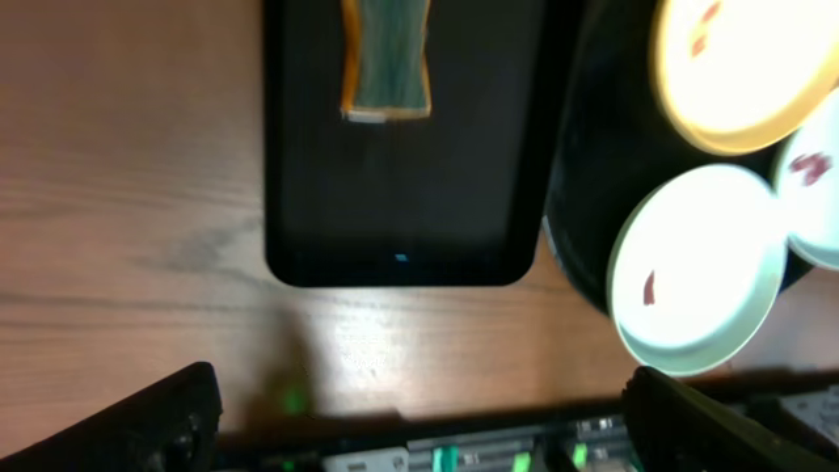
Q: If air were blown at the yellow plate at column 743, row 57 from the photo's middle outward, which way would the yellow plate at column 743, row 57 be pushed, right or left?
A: right
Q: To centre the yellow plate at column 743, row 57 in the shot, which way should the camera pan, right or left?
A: right
